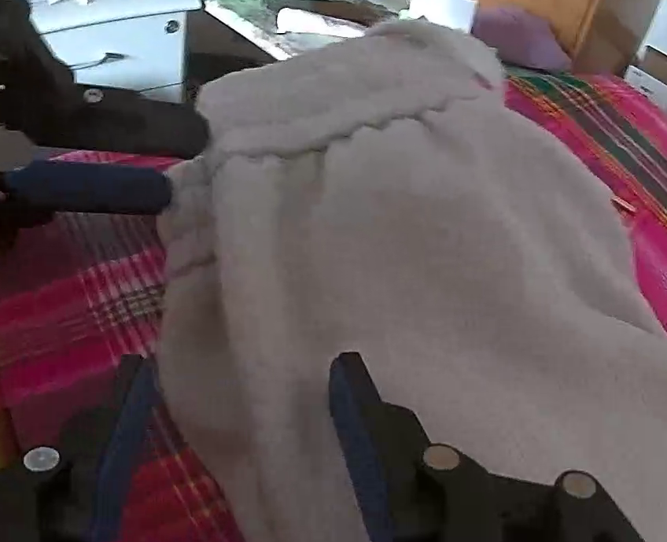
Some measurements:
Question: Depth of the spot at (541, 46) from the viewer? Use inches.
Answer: 30 inches

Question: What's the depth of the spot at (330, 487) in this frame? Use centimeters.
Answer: 11 centimeters

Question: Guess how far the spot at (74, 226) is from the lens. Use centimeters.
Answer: 17 centimeters

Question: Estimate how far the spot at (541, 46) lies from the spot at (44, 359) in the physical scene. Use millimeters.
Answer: 915 millimeters

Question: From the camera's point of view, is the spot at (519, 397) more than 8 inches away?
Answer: No

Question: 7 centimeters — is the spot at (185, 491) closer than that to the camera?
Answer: No

